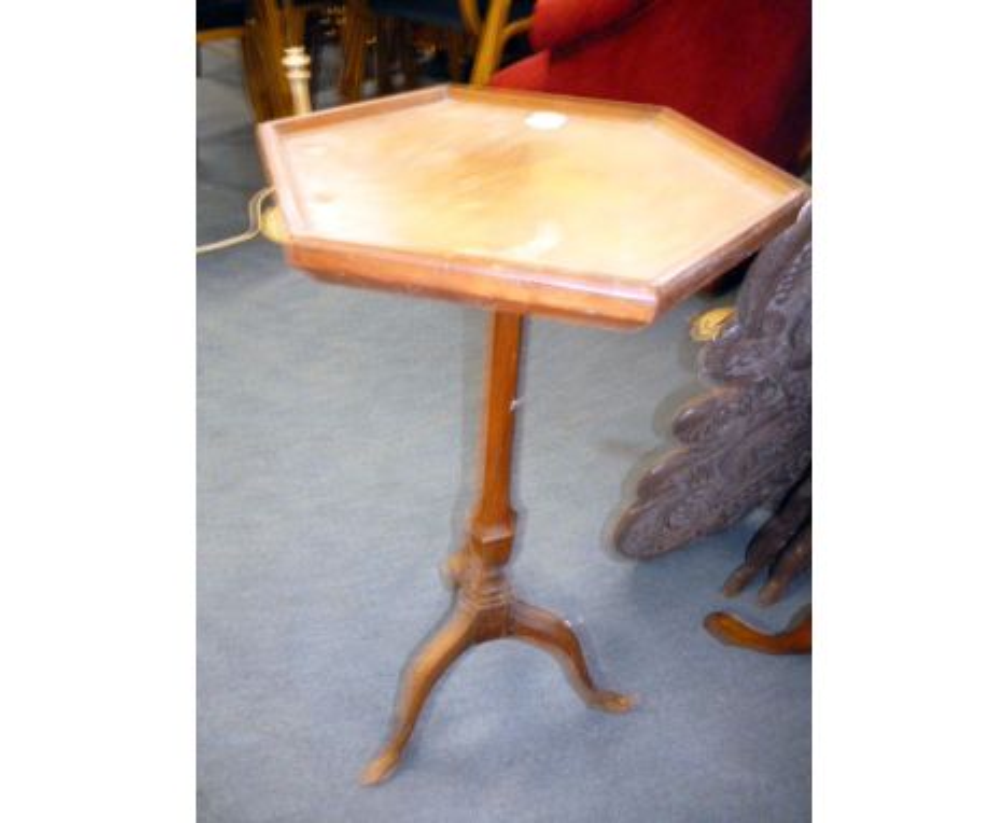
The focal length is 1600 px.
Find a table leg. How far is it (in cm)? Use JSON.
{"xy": [490, 572], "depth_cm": 153.7}
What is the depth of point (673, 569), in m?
1.82
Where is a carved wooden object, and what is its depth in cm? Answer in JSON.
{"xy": [739, 416], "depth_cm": 167.5}
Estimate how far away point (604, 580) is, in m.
1.80
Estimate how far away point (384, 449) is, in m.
2.01
